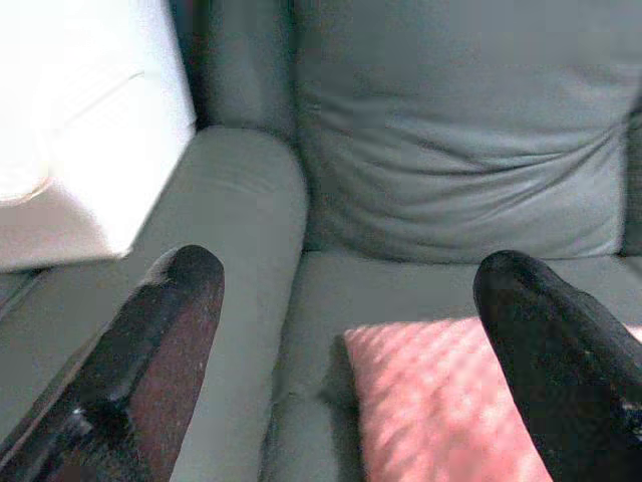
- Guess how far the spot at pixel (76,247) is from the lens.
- ~386 millimetres.
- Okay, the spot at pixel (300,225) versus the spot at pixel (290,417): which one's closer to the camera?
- The spot at pixel (290,417).
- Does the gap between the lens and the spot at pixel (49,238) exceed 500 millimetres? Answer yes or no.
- No.
